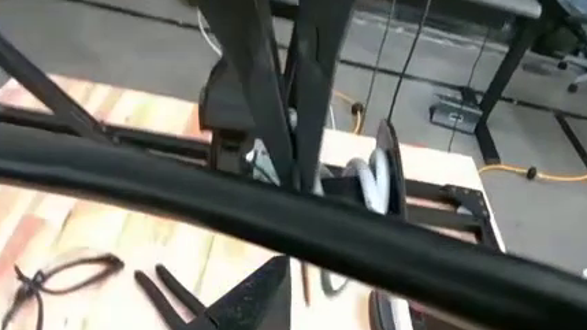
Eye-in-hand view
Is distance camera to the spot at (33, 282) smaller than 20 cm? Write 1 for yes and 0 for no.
0
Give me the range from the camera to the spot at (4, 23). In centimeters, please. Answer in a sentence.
The image puts the spot at (4, 23) at a depth of 225.8 cm.
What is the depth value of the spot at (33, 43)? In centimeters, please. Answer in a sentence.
The distance between the lens and the spot at (33, 43) is 218.2 cm.
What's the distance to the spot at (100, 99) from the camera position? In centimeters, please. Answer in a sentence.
The spot at (100, 99) sits 70.0 cm from the camera.
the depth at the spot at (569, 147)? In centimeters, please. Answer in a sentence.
Seen from the camera, the spot at (569, 147) lies at a depth of 248.4 cm.
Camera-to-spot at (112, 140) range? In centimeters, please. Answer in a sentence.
Relative to the camera, the spot at (112, 140) sits at a depth of 56.9 cm.
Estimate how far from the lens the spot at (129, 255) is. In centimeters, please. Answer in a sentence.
The estimated depth of the spot at (129, 255) from the camera is 49.8 cm.
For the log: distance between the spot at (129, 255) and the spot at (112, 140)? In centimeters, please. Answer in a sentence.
The distance separating the spot at (129, 255) and the spot at (112, 140) is roughly 15.5 cm.
